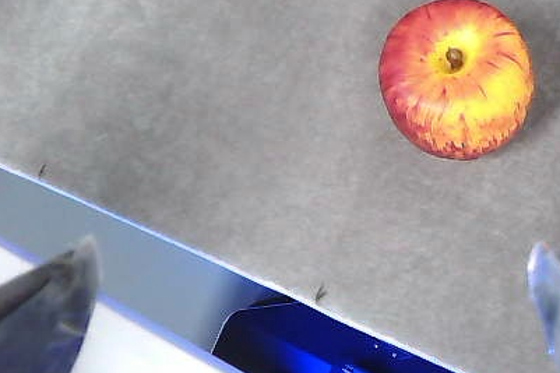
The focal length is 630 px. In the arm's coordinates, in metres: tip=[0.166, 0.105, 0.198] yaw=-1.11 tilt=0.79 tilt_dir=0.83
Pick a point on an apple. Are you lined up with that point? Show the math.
Apple: pixel (455, 64)
Spot straight below the gripper: (454, 326)
Offset right in the image ≈ 0.018 m
Offset up in the image ≈ 0.107 m
Image right, in the arm's axes = (cos(yaw), sin(yaw)) = (cos(-1.11), sin(-1.11)) = (0.445, -0.896)
Image up, in the arm's axes = (-sin(yaw), cos(yaw)) = (0.896, 0.445)
Move = offset right × image right + offset up × image up = 0.018 × (0.445, -0.896) + 0.107 × (0.896, 0.445) = (0.104, 0.031) m
Goal = tip + move = (0.166, 0.105) + (0.104, 0.031) = (0.270, 0.136) m
Distance to move = √(0.104² + 0.031²) = 0.109 m
Lined up (within 0.02 m)? 0.109 ≥ 0.02, so no
